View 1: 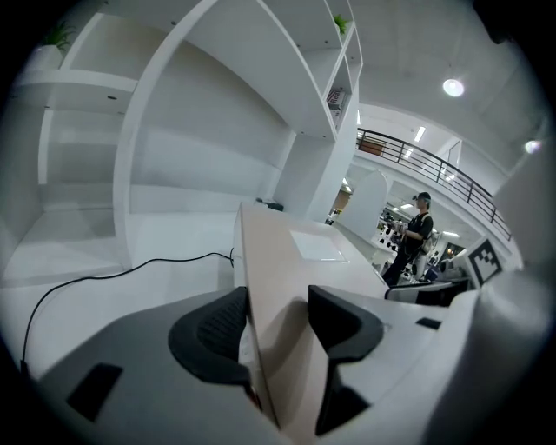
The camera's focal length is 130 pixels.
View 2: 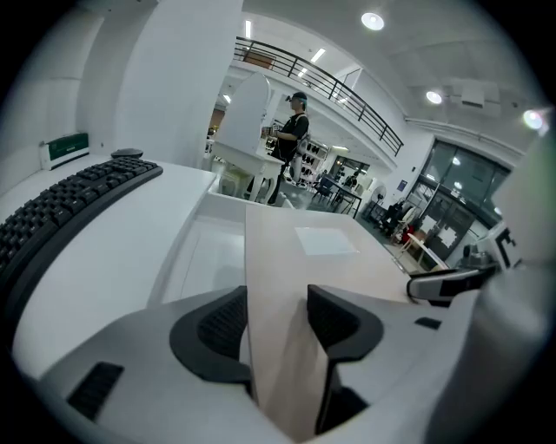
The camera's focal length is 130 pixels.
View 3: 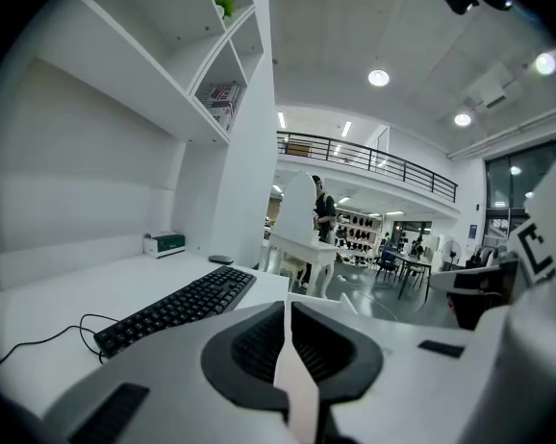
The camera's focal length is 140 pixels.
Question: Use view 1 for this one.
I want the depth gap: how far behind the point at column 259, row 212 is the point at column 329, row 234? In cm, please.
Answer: 4.3cm.

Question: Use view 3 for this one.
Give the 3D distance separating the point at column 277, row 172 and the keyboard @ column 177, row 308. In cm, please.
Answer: roughly 468.3cm

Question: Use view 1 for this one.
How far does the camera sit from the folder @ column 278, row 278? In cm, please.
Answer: Estimated at 12.0cm.

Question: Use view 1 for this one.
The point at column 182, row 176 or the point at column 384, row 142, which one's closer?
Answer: Looks like the point at column 182, row 176.

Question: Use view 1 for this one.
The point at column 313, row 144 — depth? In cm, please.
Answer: 63.8cm, roughly.

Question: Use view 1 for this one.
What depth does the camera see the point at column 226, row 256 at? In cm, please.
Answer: Looks like 29.0cm.

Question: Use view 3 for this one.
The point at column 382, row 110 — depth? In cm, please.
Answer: 321.7cm from the camera.

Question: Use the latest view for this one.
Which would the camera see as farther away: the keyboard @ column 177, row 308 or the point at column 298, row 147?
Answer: The point at column 298, row 147 is the more distant one.

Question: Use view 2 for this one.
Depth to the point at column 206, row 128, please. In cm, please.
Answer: About 148.7cm.

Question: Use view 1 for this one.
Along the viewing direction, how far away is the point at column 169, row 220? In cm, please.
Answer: The point at column 169, row 220 sits about 31.4cm away.

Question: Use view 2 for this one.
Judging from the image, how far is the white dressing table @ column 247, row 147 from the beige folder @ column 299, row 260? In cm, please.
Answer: Around 140.2cm.

